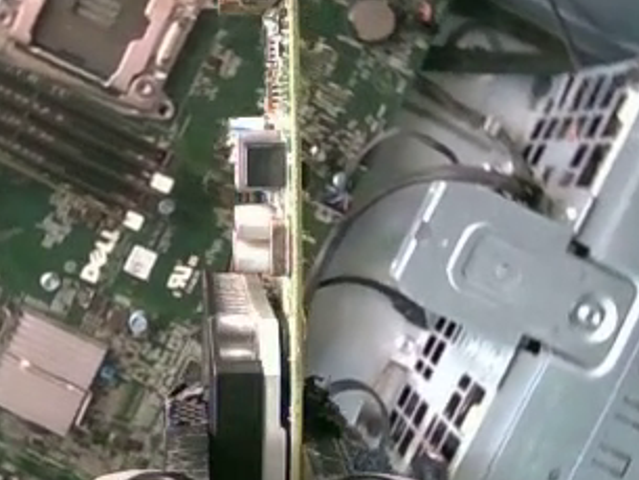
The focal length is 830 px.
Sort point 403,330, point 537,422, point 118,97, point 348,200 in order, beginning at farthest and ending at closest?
point 403,330 > point 348,200 > point 118,97 > point 537,422

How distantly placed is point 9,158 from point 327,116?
0.470ft

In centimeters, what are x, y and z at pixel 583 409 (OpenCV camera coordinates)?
(9.6, 6.2, 32.4)

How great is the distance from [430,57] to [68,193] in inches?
7.12

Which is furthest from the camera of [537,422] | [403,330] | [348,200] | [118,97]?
[403,330]

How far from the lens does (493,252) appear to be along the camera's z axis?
312 millimetres

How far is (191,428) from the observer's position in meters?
0.136

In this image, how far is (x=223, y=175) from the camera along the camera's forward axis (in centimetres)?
37.4

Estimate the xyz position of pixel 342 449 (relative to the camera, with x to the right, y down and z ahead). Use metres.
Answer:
(0.003, 0.033, 0.134)

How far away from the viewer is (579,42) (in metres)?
0.399

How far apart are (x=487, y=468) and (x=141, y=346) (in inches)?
6.17

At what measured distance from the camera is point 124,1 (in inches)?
13.99

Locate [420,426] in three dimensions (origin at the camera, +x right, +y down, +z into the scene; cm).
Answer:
(4.2, 7.9, 36.8)

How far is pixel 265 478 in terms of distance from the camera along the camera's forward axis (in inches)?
5.15

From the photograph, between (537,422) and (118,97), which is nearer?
(537,422)

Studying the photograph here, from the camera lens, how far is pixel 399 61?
381 mm

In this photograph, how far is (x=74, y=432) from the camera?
1.231 ft

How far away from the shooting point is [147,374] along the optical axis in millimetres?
378

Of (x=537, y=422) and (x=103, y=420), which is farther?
(x=103, y=420)

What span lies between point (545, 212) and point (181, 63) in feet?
0.550

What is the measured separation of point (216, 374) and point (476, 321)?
0.201m

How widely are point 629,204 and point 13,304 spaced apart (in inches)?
10.19

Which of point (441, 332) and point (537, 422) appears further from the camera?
point (441, 332)
